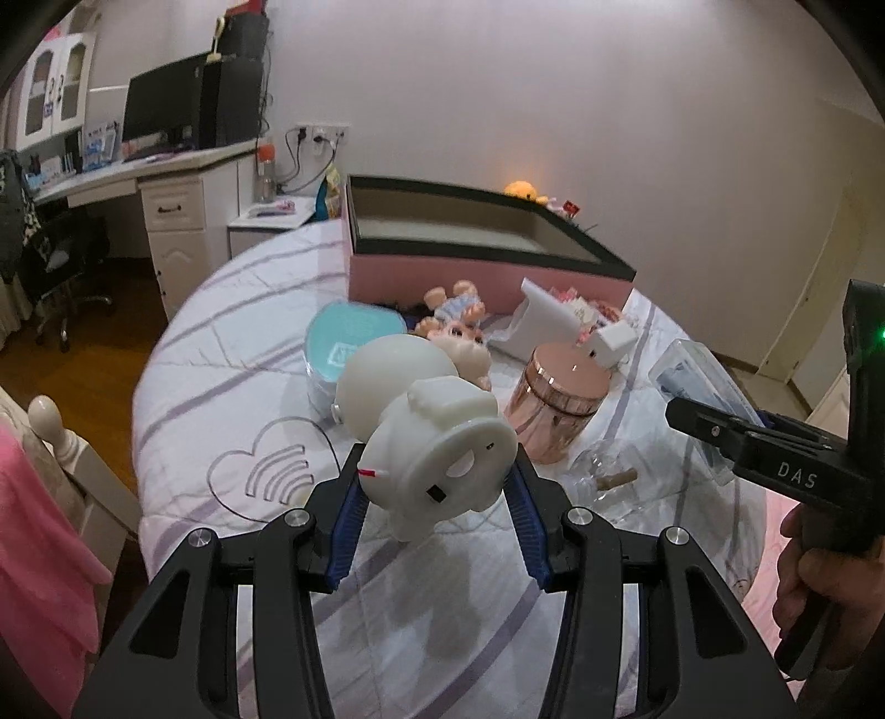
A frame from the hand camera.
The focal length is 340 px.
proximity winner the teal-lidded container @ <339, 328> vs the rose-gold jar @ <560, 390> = the rose-gold jar
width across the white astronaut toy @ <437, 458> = 4.2 cm
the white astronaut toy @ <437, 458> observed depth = 8.7 cm
